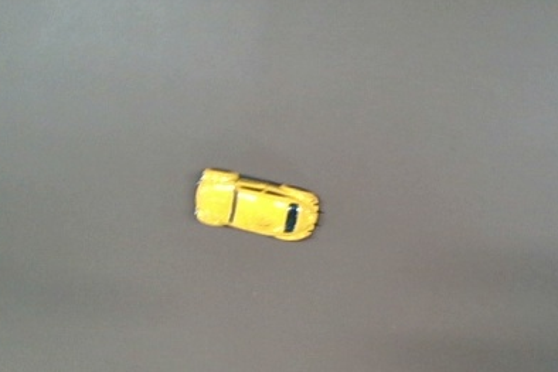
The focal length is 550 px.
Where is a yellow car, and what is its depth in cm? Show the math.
Position in the image: (254, 205)
Endpoints: (195, 193), (317, 218)
Span in pixels = √((317 − 195)² + (218 − 193)²) = 125 px
Real span ≈ 10.5 cm
Depth = focal length × real span ÷ span in pixels = 550 × 10.5 ÷ 125 = 46.2 cm
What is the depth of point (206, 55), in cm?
45.8
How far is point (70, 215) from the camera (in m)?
0.500
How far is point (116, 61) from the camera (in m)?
0.462
